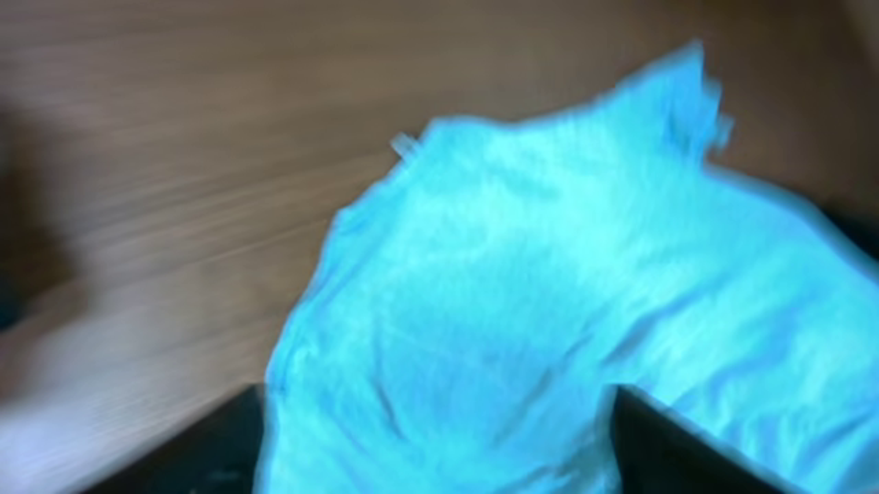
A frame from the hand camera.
Operator: From where this photo was taken, how far away is the cloth at (556, 262)?
Robot: Roughly 410 mm from the viewpoint.
Operator: How far laterally do the gripper fingers have to travel to be aligned with the cloth at (556, 262)?
Robot: My estimate is 107 mm to the right.
